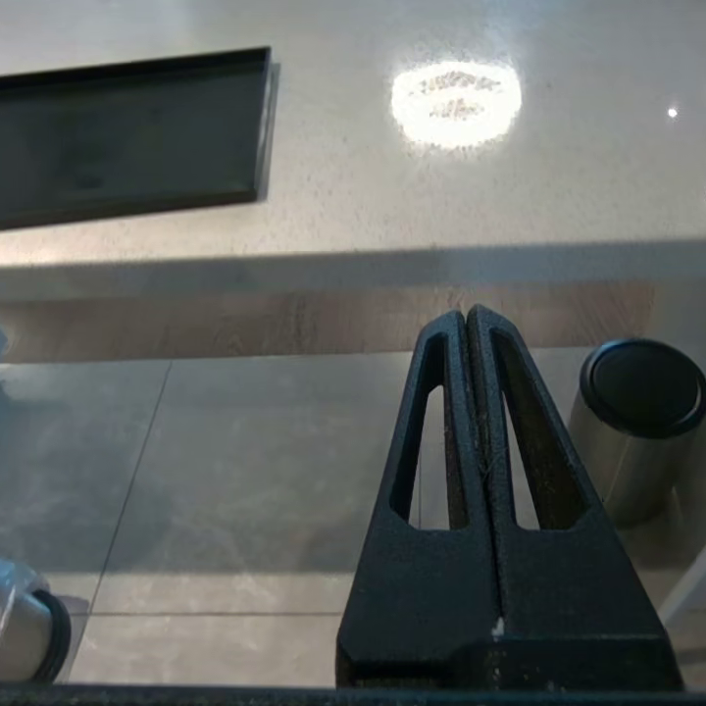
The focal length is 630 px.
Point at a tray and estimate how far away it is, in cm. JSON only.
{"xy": [45, 148], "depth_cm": 56.4}
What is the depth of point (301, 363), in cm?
144.7
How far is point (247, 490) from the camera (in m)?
1.25
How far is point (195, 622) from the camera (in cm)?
109.5
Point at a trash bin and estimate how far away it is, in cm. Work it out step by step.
Position in the image: (642, 400)
Endpoints: (574, 404), (684, 453)
Apparent size = √((684 − 574)² + (453 − 404)²) = 120 px
Real size ≈ 18.5 cm
Depth = focal length × real size ÷ apparent size = 630 × 18.5 ÷ 120 = 97.1 cm
